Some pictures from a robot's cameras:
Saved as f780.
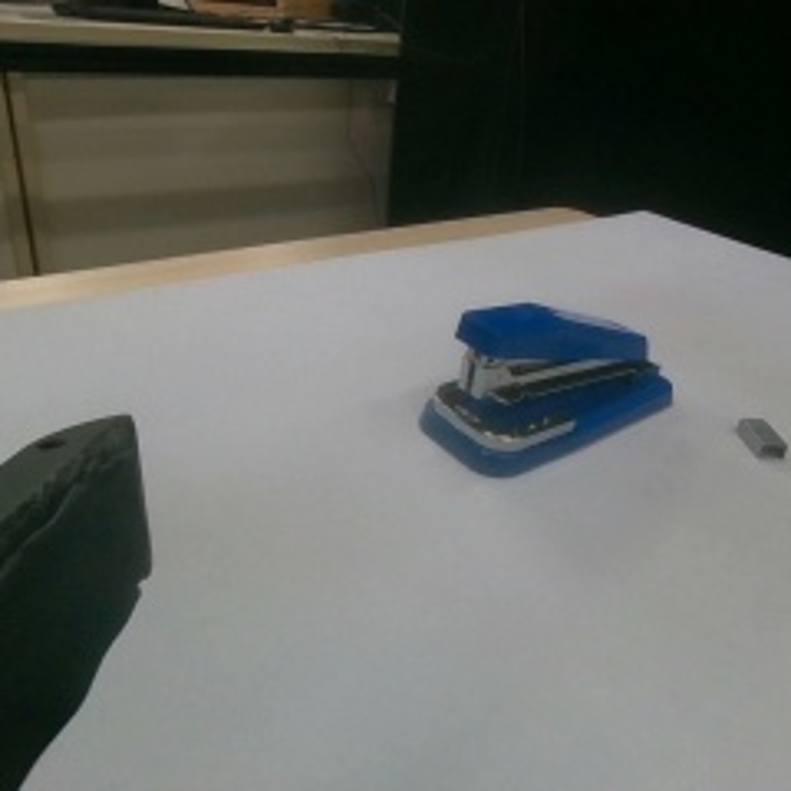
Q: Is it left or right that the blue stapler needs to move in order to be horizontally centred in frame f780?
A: Left.
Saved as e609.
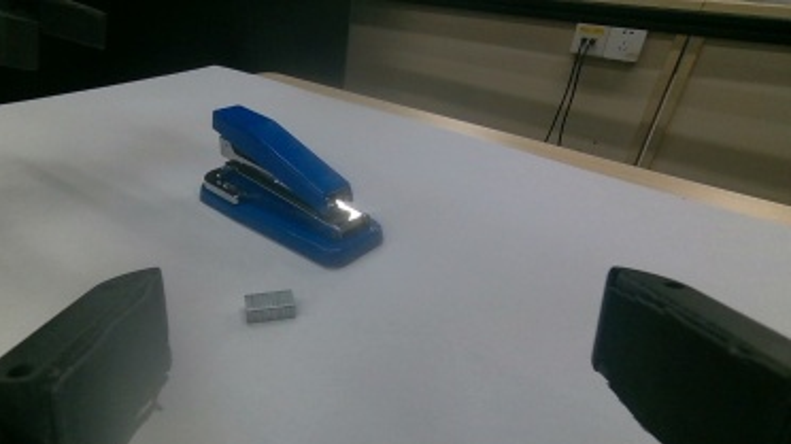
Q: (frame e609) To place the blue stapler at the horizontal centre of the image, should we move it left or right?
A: Right.
